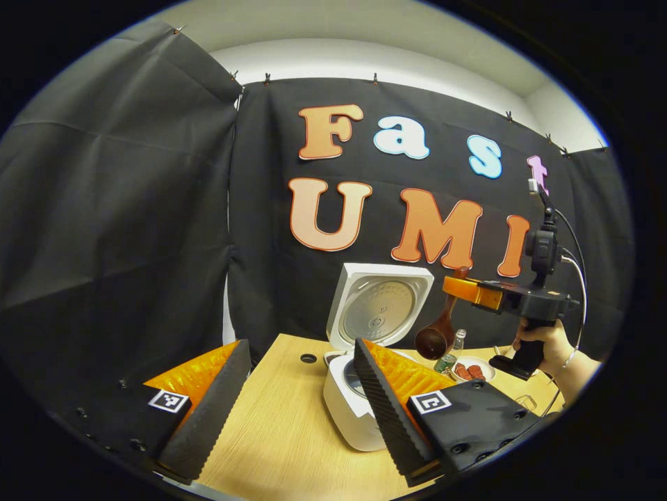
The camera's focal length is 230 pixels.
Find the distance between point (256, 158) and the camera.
approx. 86.7 centimetres
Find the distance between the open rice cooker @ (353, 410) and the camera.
approx. 30.1 centimetres
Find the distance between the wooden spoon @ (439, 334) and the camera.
approx. 33.4 centimetres
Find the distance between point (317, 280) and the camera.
approx. 90.9 centimetres
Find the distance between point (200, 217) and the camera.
approx. 72.1 centimetres
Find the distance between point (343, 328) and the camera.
approx. 47.7 centimetres
